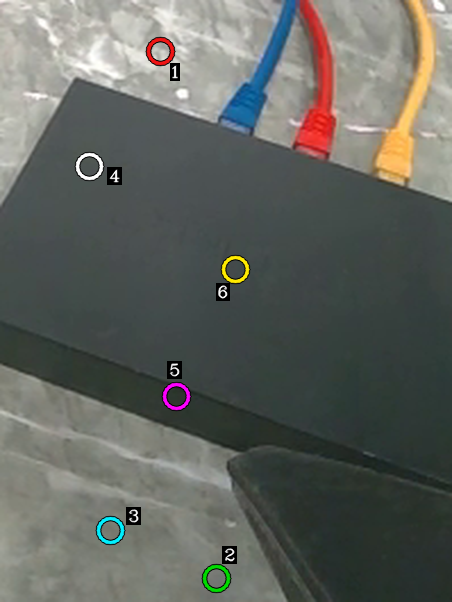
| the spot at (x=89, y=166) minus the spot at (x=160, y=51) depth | -2.9 inches |
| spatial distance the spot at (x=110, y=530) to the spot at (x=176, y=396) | 1.5 inches |
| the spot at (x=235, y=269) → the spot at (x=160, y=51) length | 4.9 inches |
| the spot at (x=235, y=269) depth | 10.6 inches |
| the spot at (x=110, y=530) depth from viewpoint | 9.7 inches |
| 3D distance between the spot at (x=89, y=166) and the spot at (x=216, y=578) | 4.9 inches |
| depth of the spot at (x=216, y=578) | 9.7 inches |
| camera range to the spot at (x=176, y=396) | 9.8 inches |
